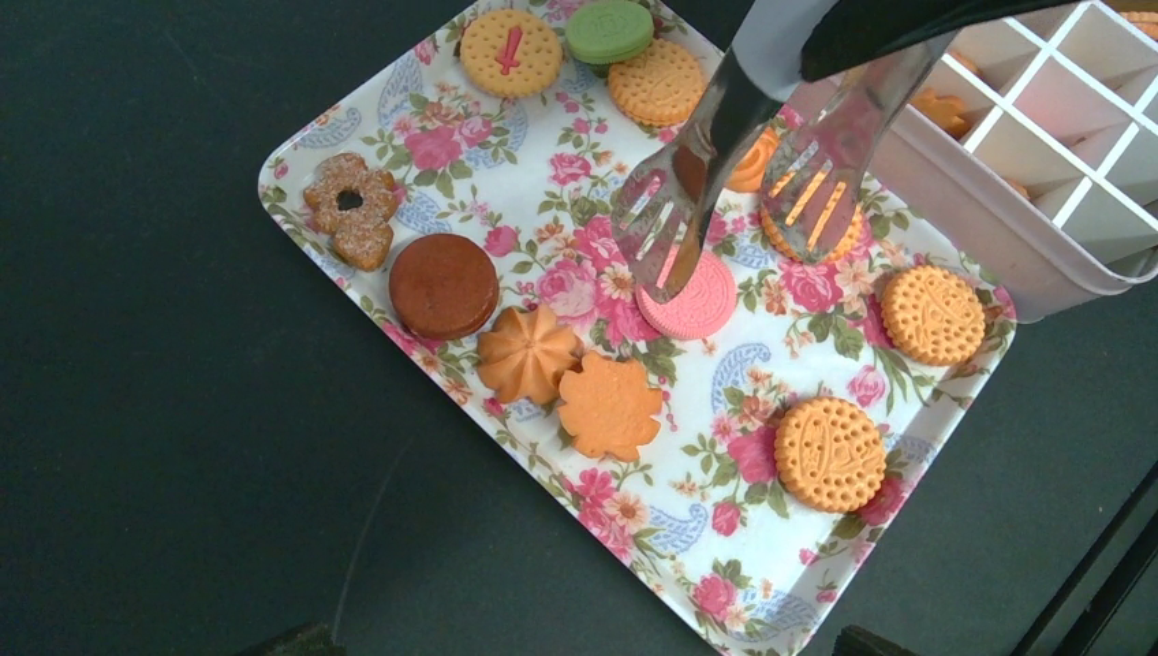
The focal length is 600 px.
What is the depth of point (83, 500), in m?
0.224
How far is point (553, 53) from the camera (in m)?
0.283
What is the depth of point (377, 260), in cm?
25.2
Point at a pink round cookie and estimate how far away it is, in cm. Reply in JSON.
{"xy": [693, 315], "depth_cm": 26.3}
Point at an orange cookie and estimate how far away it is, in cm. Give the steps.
Pixel: (930, 306)
Endpoints: (889, 283), (975, 347)
Apparent size = sqrt((975 - 889)^2 + (347 - 283)^2) = 107 px
True size ≈ 4.8 cm
Depth = focal length * true size / apparent size = 600 * 4.8 / 107 = 26.9 cm
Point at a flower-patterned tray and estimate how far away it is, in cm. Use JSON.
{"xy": [508, 167], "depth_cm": 27.9}
